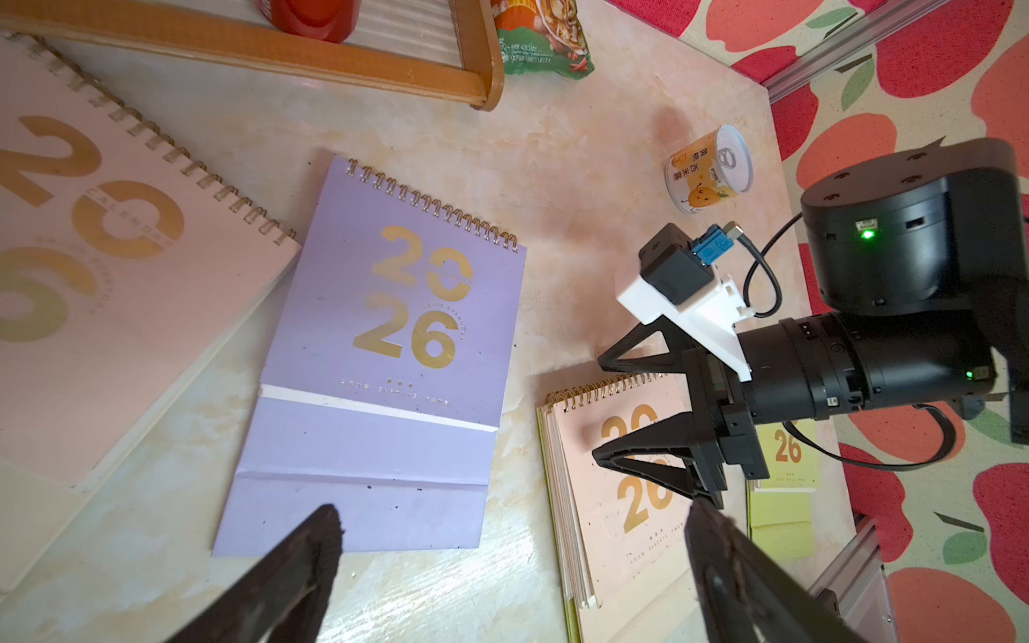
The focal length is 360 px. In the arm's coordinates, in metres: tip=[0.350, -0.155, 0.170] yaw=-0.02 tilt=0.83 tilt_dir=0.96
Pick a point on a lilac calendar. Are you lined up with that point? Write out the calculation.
Lilac calendar: at (389, 344)
Where the gripper would land if lowered vertically: (380, 445)
Offset right in the image ≈ 0.000 m
Offset up in the image ≈ 0.058 m
Image right, in the arm's axes = (cos(yaw), sin(yaw)) = (cos(-0.02), sin(-0.02)) = (1.000, -0.020)
Image up, in the arm's axes = (-sin(yaw), cos(yaw)) = (0.020, 1.000)
Move = offset right × image right + offset up × image up = 0.000 × (1.000, -0.020) + 0.058 × (0.020, 1.000) = (0.001, 0.058) m
Goal = tip + move = (0.350, -0.155) + (0.001, 0.058) = (0.351, -0.097) m
Length of the move = √(0.001² + 0.058²) = 0.058 m
Lined up (within 0.02 m)? 0.058 ≥ 0.02, so no
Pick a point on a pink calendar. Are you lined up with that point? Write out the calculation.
Pink calendar: at (100, 290)
Where the gripper would land if lowered vertically: (380, 445)
Offset right in the image ≈ -0.128 m
Offset up in the image ≈ 0.073 m
Image right, in the arm's axes = (cos(yaw), sin(yaw)) = (cos(-0.02), sin(-0.02)) = (1.000, -0.020)
Image up, in the arm's axes = (-sin(yaw), cos(yaw)) = (0.020, 1.000)
Move = offset right × image right + offset up × image up = -0.128 × (1.000, -0.020) + 0.073 × (0.020, 1.000) = (-0.127, 0.076) m
Goal = tip + move = (0.350, -0.155) + (-0.127, 0.076) = (0.223, -0.079) m
Length of the move = √((-0.127)² + 0.076²) = 0.148 m
Lined up (within 0.02 m)? 0.148 ≥ 0.02, so no
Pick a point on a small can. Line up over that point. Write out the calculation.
Small can: at (710, 167)
Where the gripper would land if lowered vertically: (380, 445)
Offset right in the image ≈ 0.318 m
Offset up in the image ≈ 0.250 m
Image right, in the arm's axes = (cos(yaw), sin(yaw)) = (cos(-0.02), sin(-0.02)) = (1.000, -0.020)
Image up, in the arm's axes = (-sin(yaw), cos(yaw)) = (0.020, 1.000)
Move = offset right × image right + offset up × image up = 0.318 × (1.000, -0.020) + 0.250 × (0.020, 1.000) = (0.323, 0.244) m
Goal = tip + move = (0.350, -0.155) + (0.323, 0.244) = (0.673, 0.089) m
Length of the move = √(0.323² + 0.244²) = 0.405 m
Lined up before the move (within 0.02 m)? 0.405 ≥ 0.02, so no
